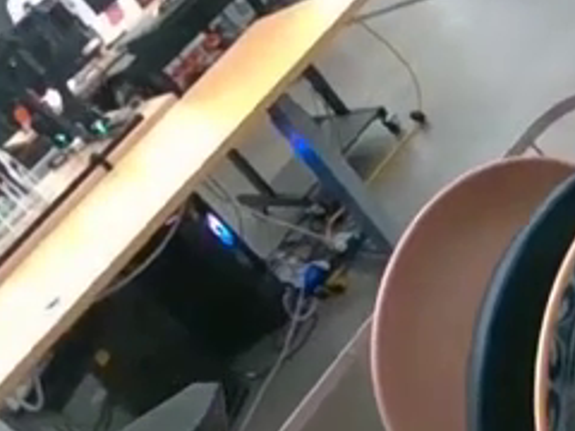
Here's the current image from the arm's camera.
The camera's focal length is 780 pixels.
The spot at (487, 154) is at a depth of 2605 millimetres.
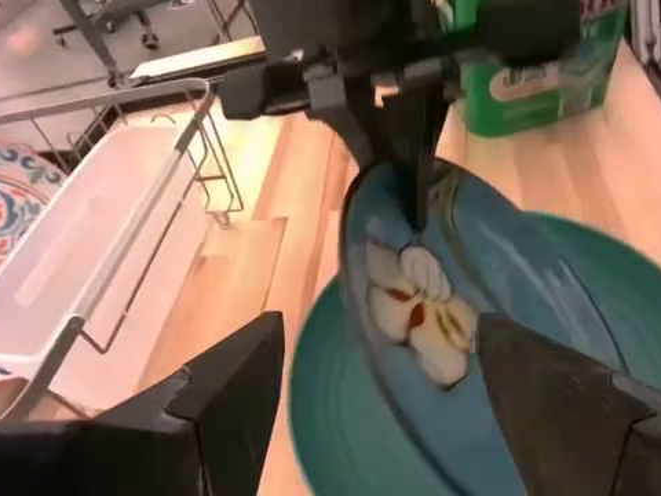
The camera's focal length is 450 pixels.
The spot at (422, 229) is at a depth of 250 millimetres.
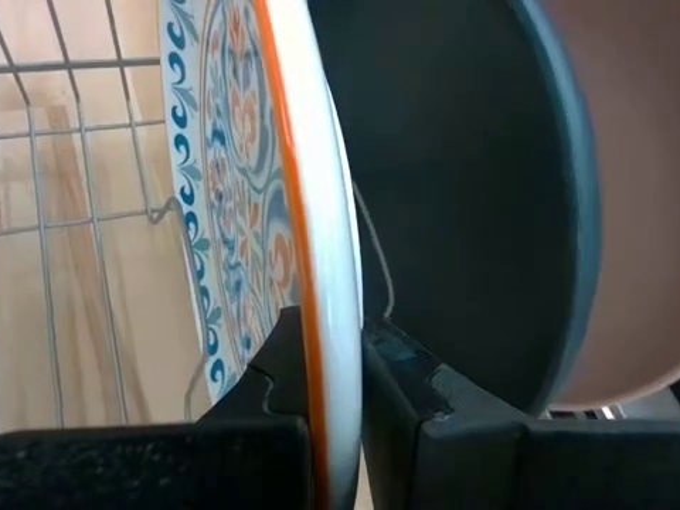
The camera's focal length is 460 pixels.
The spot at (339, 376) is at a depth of 70 millimetres.
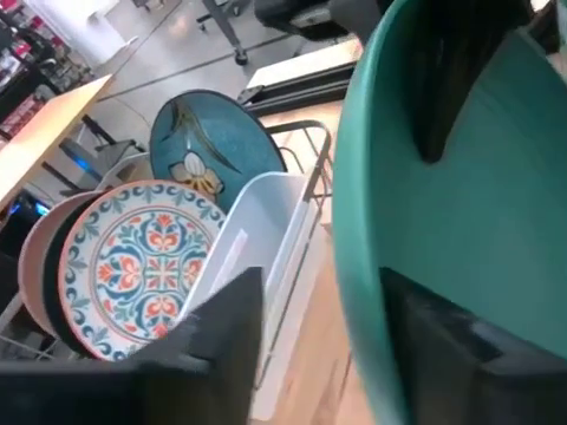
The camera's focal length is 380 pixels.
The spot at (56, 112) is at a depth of 2058 millimetres.
